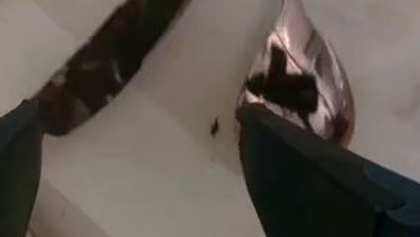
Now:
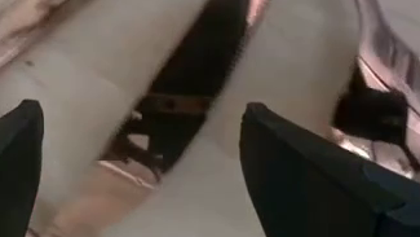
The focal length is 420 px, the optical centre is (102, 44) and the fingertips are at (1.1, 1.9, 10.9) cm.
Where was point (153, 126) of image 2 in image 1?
[92, 67]
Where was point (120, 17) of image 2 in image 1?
out of view
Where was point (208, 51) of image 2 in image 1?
[149, 13]
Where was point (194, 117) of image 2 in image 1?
[129, 67]
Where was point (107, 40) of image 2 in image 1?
out of view
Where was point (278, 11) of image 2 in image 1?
out of view
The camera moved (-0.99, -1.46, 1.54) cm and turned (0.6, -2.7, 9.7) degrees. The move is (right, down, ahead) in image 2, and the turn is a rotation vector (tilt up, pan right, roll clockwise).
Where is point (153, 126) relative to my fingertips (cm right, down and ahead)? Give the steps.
Match in image 1: (92, 67)
Lens distortion: small
Corrected for the turn = (92, 67) rotated by (-0.6, 2.7, -9.7) degrees = (116, 71)
Parallax in y = 71 - 126 = -55 px
Pixels from centre = 71 - 44 = 27 px
Depth = (focal length * move down - pixels from centre * move ahead) / parallax = (420 * (-1.46) - 27 * 1.54) / (-55) = (-613.2 - 41.58) / (-55) = -654.78 / (-55) = 11.9 cm
Right of the camera = (x - centre x) * depth / focal length = (153 - 102) * 11.9 / 420 = 1.4 cm
Down from the camera = (y - centre y) * depth / focal length = (126 - 44) * 11.9 / 420 = 2.3 cm
From the fingertips = (right, down, depth) - fingertips = (1.4, 2.3, 11.9) - (1.1, 1.9, 10.9) = (0.3, 0.4, 1.0) cm
Between the fingers? maybe
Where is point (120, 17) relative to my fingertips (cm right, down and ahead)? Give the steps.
Match in image 1: out of view, so can't triangulate
Estimated depth ≈ 13.2 cm
Right of the camera = (x - centre x) * depth / focal length = (120 - 102) * 13.2 / 420 = 0.6 cm
Down from the camera = (y - centre y) * depth / focal length = (17 - 44) * 13.2 / 420 = -0.8 cm
From the fingertips = (right, down, depth) - fingertips = (0.6, -0.8, 13.2) - (1.1, 1.9, 10.9) = (-0.5, -2.7, 2.3) cm
Between the fingers? no
